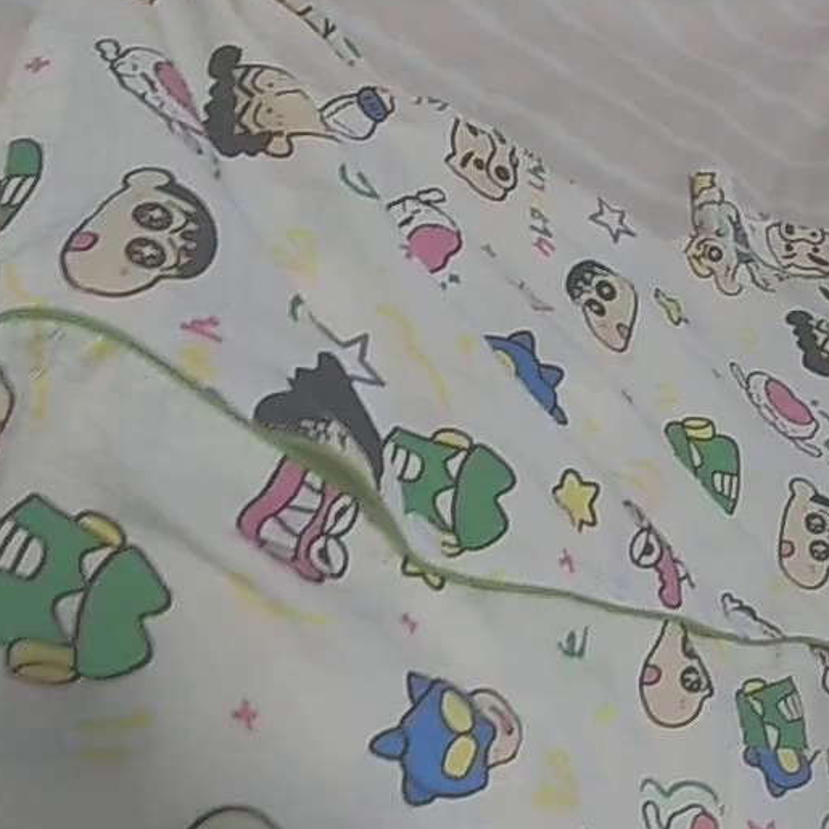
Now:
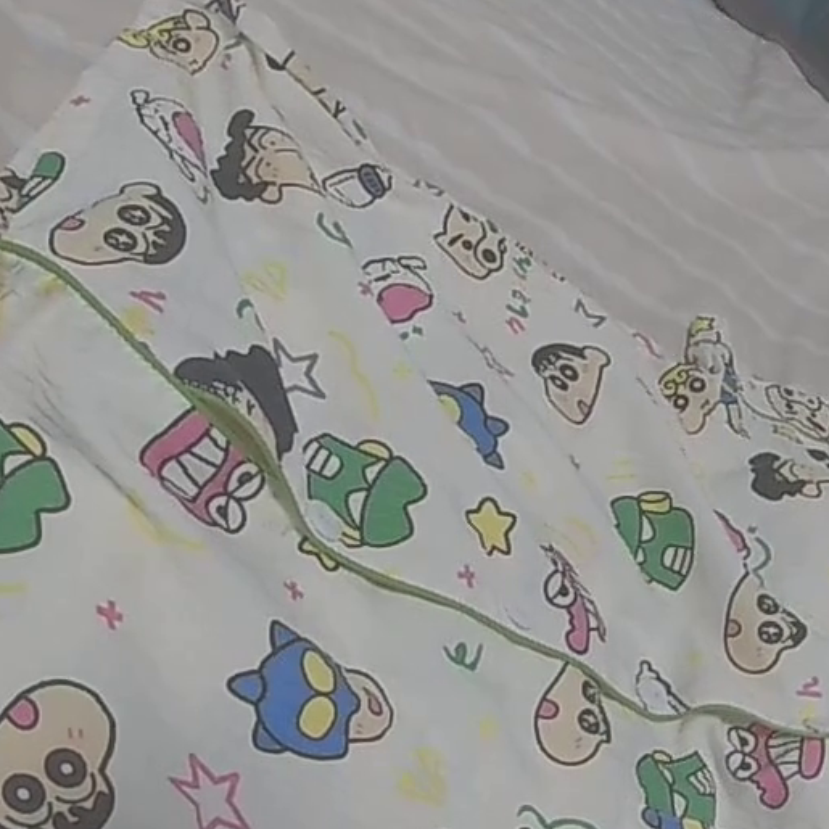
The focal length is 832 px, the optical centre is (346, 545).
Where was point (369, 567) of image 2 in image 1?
[472, 574]
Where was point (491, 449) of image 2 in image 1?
[551, 402]
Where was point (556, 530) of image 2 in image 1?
[625, 477]
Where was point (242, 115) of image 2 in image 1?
[225, 51]
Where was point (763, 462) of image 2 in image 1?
[792, 357]
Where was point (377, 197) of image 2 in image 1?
[380, 123]
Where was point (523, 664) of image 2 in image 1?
[624, 634]
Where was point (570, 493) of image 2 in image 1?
[630, 432]
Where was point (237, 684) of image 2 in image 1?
[379, 745]
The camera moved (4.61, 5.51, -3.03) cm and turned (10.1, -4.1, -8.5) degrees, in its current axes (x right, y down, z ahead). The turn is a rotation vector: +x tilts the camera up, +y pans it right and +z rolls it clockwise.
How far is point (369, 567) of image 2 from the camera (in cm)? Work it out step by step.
Same point in image 1: (472, 574)
Lens distortion: small
Without the rotation = (472, 574) rotated by (-10.1, 4.1, 8.5) degrees = (520, 748)
Disparity in y = 748 − 567 = 181 px
Pixels from centre = 748 − 545 = 203 px
Depth = (focal length × move down − pixels from centre × move ahead) ÷ disparity = (832 × 5.51 − 203 × (-3.03)) ÷ 181 = (4584.32 − (-615.09)) ÷ 181 = 5199.41 ÷ 181 = 28.7 cm
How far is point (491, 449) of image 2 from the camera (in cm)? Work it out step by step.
Same point in image 1: (551, 402)
Lens distortion: small
Without the rotation = (551, 402) rotated by (-10.1, 4.1, 8.5) degrees = (621, 585)
Disparity in y = 585 − 449 = 136 px
Pixels from centre = 585 − 545 = 40 px
Depth = (focal length × move down − pixels from centre × move ahead) ÷ disparity = (832 × 5.51 − 40 × (-3.03)) ÷ 136 = (4584.32 − (-121.2)) ÷ 136 = 4705.52 ÷ 136 = 34.6 cm
